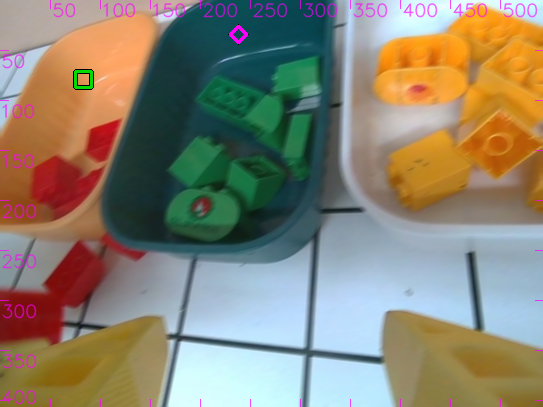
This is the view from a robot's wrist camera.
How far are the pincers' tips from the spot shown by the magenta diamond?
roughly 0.326 metres

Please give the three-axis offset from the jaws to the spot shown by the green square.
left 0.222 metres, then up 0.012 metres, then forward 0.382 metres

